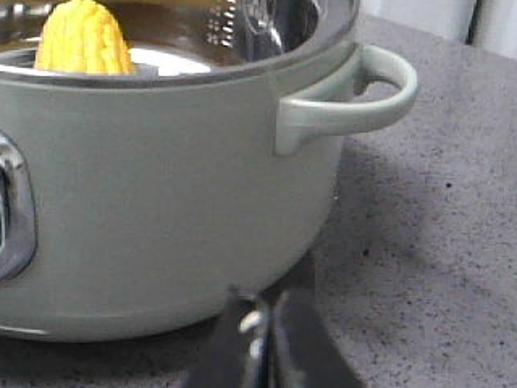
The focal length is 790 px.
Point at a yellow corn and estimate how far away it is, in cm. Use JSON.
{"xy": [84, 36], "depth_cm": 39.3}
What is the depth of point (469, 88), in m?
0.61
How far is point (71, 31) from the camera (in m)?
0.40
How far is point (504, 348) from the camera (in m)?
0.37
